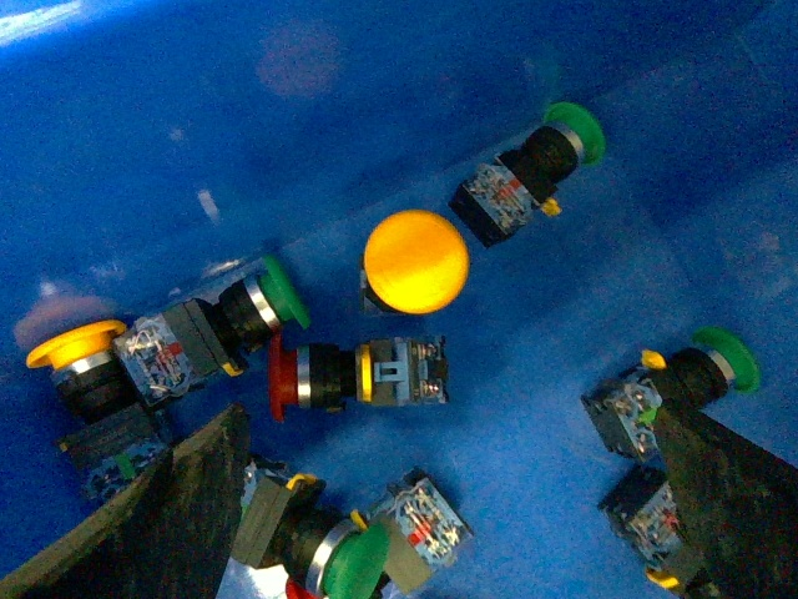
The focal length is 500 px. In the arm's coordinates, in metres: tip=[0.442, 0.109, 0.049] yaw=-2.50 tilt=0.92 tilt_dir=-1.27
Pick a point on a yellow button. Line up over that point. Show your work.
Yellow button: at (417, 252)
Spot straight below the gripper: (279, 443)
Gap right in the picture ≈ 0.024 m
Gap up in the picture ≈ 0.064 m
Picture right, in the arm's axes = (cos(yaw), sin(yaw)) = (cos(-2.50), sin(-2.50)) = (-0.801, -0.598)
Picture up, in the arm's axes = (-sin(yaw), cos(yaw)) = (0.598, -0.801)
Move = gap right · picture right + gap up · picture up = 0.024 · (-0.801, -0.598) + 0.064 · (0.598, -0.801) = (0.019, -0.066) m
Target = tip + move = (0.442, 0.109) + (0.019, -0.066) = (0.461, 0.043) m
Distance to move = √(0.019² + (-0.066)²) = 0.069 m
Lined up before the move (within 0.02 m)? 0.069 ≥ 0.02, so no
